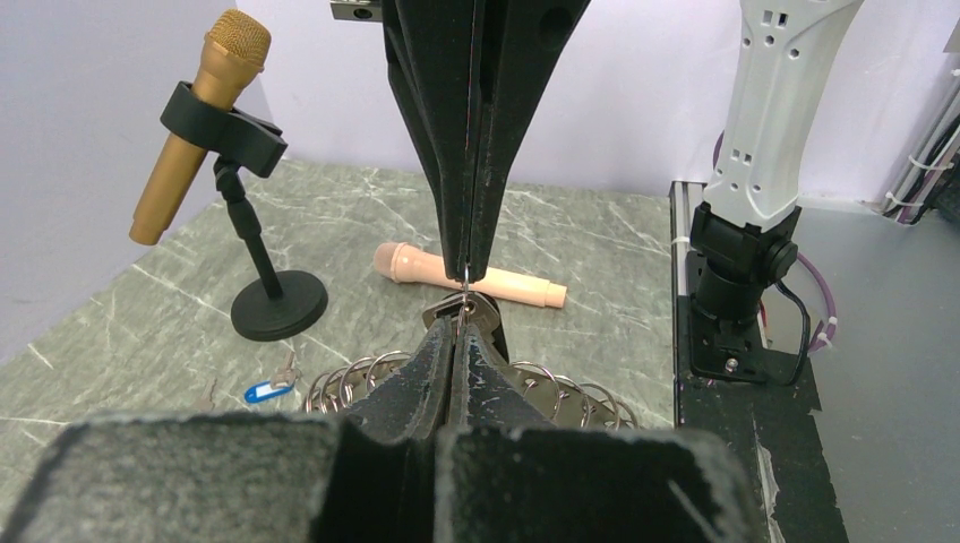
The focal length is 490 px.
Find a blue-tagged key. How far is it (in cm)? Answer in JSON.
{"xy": [262, 390], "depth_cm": 49.0}
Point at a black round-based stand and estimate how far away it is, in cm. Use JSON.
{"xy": [271, 319], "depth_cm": 55.1}
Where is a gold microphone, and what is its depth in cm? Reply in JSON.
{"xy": [238, 36], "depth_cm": 40.4}
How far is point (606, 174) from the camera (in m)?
0.79
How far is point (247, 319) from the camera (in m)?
0.55
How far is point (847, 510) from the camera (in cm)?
37.4
